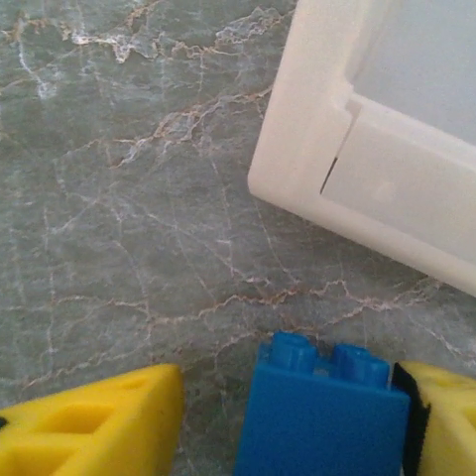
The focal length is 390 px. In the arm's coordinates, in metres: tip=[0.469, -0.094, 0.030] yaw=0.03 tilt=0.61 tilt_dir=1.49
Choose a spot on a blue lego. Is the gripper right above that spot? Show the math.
Blue lego: pixel (317, 417)
Spot straight below the gripper: (282, 383)
Gap right in the picture: about 0.005 m
Gap up in the picture: about -0.003 m
Picture right, in the arm's axes = (cos(yaw), sin(yaw)) = (cos(0.03), sin(0.03)) = (1.000, 0.030)
Picture up, in the arm's axes = (-sin(yaw), cos(yaw)) = (-0.030, 1.000)
Move = gap right * picture right + gap up * picture up = 0.005 * (1.000, 0.030) + (-0.003) * (-0.030, 1.000) = (0.005, -0.003) m
Goal = tip + move = (0.469, -0.094) + (0.005, -0.003) = (0.474, -0.097) m
Length of the move = sqrt(0.005^2 + (-0.003)^2) = 0.006 m
Lined up (within 0.02 m)? 0.006 < 0.02, so yes
